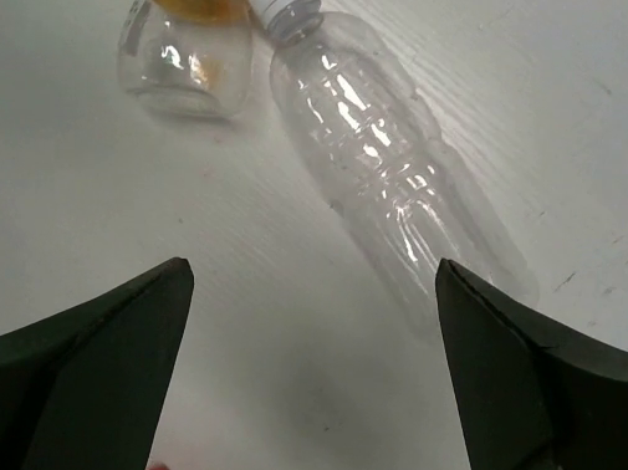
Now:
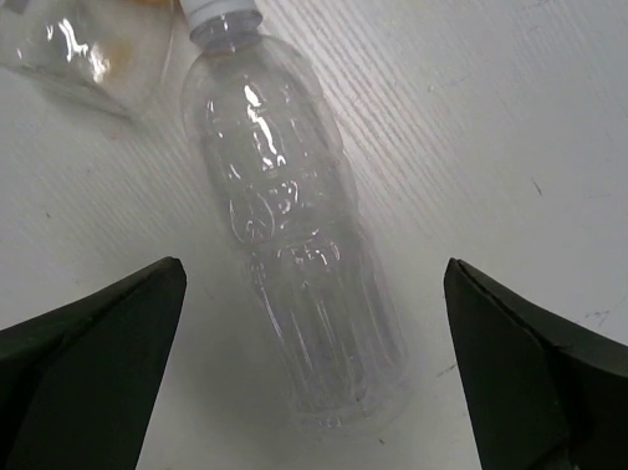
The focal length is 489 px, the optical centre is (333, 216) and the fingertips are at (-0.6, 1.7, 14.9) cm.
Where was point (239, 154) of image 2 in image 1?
[327, 114]
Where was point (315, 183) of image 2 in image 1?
[396, 124]
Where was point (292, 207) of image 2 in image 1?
[382, 146]
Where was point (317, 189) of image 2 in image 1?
[399, 129]
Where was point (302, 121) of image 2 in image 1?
[374, 74]
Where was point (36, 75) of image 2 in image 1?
[156, 91]
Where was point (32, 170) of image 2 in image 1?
[161, 185]
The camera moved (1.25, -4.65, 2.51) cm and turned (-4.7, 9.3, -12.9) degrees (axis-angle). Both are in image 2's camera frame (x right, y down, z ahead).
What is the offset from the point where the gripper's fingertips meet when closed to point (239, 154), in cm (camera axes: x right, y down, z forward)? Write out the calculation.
In image 1: (327, 114)
Lens distortion: small
With the camera's turn undone = (327, 114) rotated by (4.7, -9.3, 12.9) degrees = (275, 62)
Parallax in y = 62 - 154 = -92 px
Pixels from centre = 62 - 216 = -154 px
Depth = (focal length × move down - pixels from centre × move ahead) / parallax = (489 × (-4.65) - (-154) × 2.51) / (-92) = (-2273.85 - (-386.54)) / (-92) = -1887.31 / (-92) = 20.5 cm
Right of the camera = (x - centre x) × depth / focal length = (239 - 333) × 20.5 / 489 = -3.9 cm
Down from the camera = (y - centre y) × depth / focal length = (154 - 216) × 20.5 / 489 = -2.6 cm
From the fingertips = (right, down, depth) - fingertips = (-3.9, -2.6, 20.5) - (-0.6, 1.7, 14.9) = (-3.3, -4.3, 5.6) cm
Between the fingers? no
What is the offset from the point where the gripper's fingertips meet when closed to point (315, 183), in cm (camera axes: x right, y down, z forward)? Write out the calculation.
In image 1: (396, 124)
Lens distortion: small
With the camera's turn undone = (396, 124) rotated by (4.7, -9.3, 12.9) degrees = (341, 91)
Parallax in y = 91 - 183 = -92 px
Pixels from centre = 91 - 216 = -125 px
Depth = (focal length × move down - pixels from centre × move ahead) / parallax = (489 × (-4.65) - (-125) × 2.51) / (-92) = (-2273.85 - (-313.75)) / (-92) = -1960.1 / (-92) = 21.3 cm
Right of the camera = (x - centre x) × depth / focal length = (315 - 333) × 21.3 / 489 = -0.8 cm
Down from the camera = (y - centre y) × depth / focal length = (183 - 216) × 21.3 / 489 = -1.4 cm
From the fingertips = (right, down, depth) - fingertips = (-0.8, -1.4, 21.3) - (-0.6, 1.7, 14.9) = (-0.2, -3.1, 6.4) cm
Between the fingers? no
